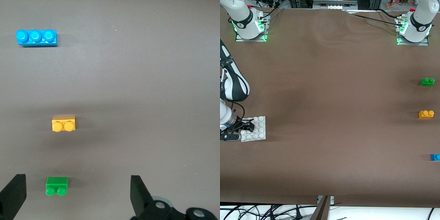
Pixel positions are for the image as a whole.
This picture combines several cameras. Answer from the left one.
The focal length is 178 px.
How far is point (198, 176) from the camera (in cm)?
60.8
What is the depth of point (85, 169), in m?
0.563
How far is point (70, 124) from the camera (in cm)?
47.6
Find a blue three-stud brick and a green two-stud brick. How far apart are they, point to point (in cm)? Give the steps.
Blue three-stud brick: at (36, 38), depth ≈ 42.4 cm
Green two-stud brick: at (57, 186), depth ≈ 52.0 cm
Offset in the image plane ≈ 39.8 cm
Depth offset = 52.0 - 42.4 = 9.6 cm
Distance = sqrt(offset in the image plane^2 + depth offset^2) = sqrt(39.8^2 + 9.6^2) = 40.9 cm
